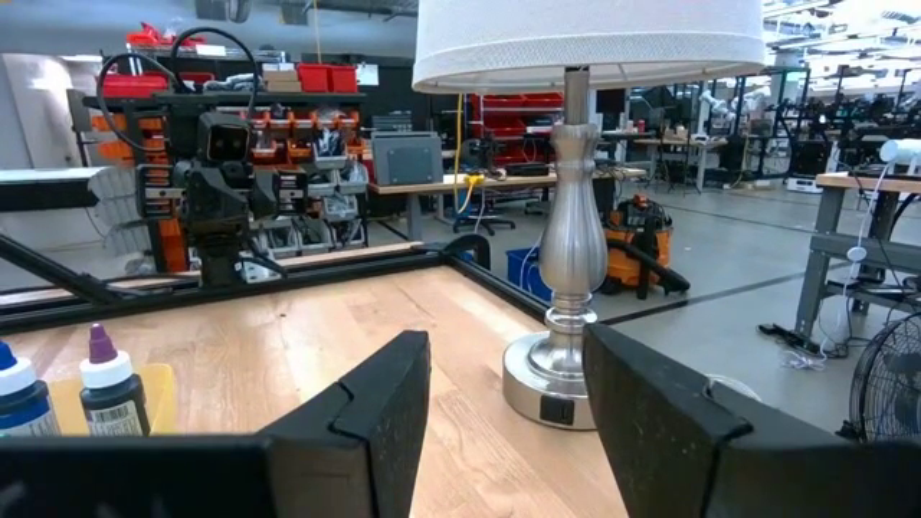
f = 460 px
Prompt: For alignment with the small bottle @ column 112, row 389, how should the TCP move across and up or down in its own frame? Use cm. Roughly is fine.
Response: 25 centimetres left; 13 centimetres down

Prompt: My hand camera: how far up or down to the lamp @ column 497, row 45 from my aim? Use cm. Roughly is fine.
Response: 8 centimetres up

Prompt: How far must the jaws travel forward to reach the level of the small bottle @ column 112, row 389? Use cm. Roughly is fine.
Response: Approx. 16 centimetres

